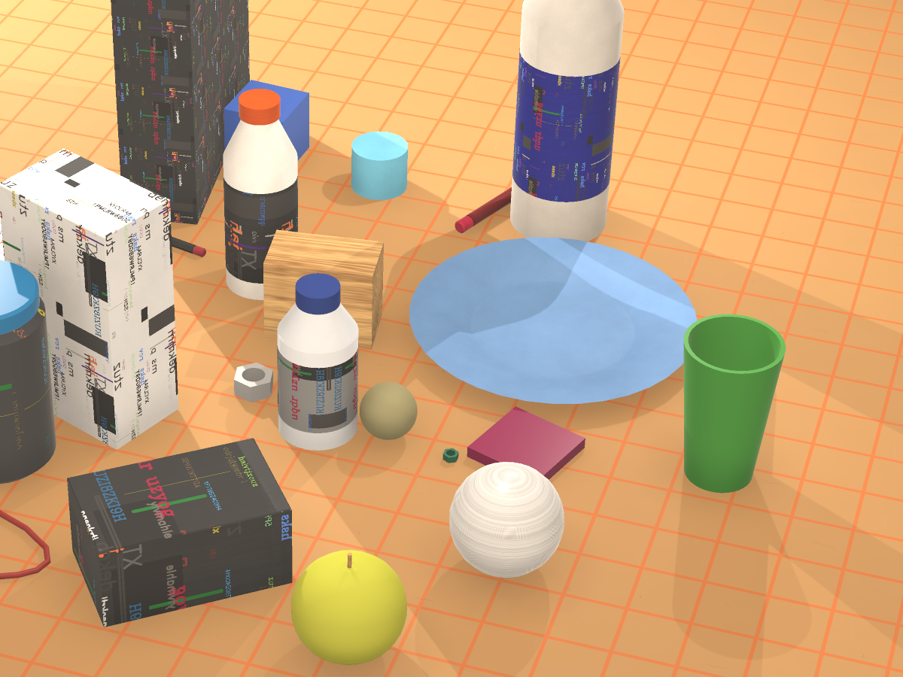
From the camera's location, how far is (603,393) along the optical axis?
65.41 inches

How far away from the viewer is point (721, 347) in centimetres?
158.9

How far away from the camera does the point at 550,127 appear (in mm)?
1777

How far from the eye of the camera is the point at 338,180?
190.3cm

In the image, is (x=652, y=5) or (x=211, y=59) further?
(x=652, y=5)

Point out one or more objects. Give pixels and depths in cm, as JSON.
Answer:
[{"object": "plate", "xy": [551, 320], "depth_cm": 174.7}, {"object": "block", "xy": [330, 259], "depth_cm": 169.4}]

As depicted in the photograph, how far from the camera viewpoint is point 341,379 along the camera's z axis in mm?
1590

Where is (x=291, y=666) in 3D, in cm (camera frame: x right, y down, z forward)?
(-9.8, 20.1, 144.6)

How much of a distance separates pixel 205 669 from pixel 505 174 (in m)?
0.62

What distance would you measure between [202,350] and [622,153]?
1.426ft

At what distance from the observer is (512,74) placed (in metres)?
2.06

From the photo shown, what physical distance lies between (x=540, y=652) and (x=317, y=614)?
0.15 m

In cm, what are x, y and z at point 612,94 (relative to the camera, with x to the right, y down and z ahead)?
(12.1, -18.4, 177.9)

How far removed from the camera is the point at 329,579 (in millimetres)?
1417

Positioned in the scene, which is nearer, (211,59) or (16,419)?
(16,419)

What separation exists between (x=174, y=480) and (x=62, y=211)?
19.3 cm

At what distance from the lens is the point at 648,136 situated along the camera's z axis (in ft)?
6.48

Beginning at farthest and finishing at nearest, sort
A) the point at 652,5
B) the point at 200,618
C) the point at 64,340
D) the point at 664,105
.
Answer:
the point at 652,5 > the point at 664,105 > the point at 64,340 > the point at 200,618
